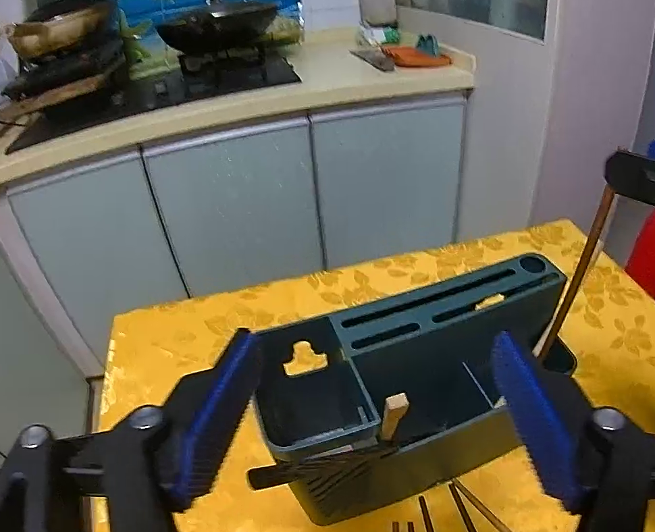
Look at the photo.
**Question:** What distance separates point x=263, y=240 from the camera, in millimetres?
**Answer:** 991 millimetres

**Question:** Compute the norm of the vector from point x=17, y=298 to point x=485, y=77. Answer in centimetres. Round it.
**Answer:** 124 centimetres

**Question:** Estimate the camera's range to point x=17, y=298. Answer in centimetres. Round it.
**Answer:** 84 centimetres

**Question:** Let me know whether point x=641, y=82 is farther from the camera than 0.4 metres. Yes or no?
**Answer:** Yes

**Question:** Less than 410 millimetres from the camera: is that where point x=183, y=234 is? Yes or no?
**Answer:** No

